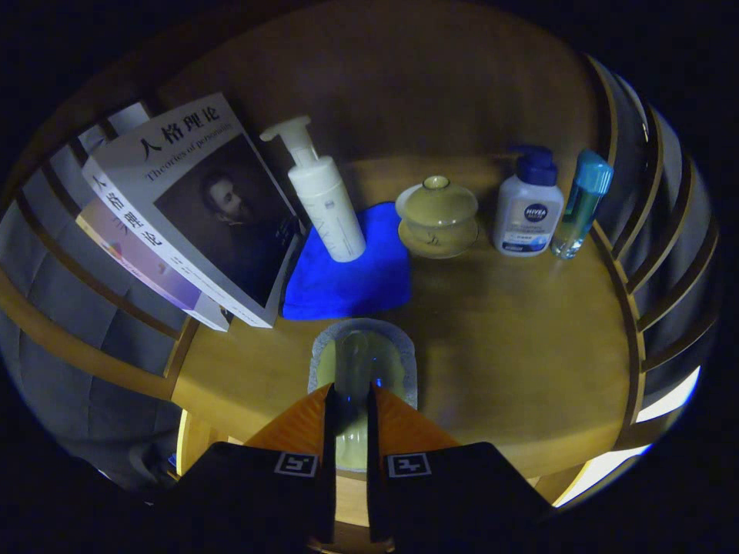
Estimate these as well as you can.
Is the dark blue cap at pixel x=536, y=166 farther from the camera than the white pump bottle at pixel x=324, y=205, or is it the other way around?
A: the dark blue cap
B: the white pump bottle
B
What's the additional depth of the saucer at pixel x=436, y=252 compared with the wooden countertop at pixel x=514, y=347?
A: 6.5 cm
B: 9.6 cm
A
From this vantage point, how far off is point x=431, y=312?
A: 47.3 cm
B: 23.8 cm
B
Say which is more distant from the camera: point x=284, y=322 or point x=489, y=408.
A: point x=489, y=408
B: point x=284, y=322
B
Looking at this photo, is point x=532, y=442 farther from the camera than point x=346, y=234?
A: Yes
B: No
B
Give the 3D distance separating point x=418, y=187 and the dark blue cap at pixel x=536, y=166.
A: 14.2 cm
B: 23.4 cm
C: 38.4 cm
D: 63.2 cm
A
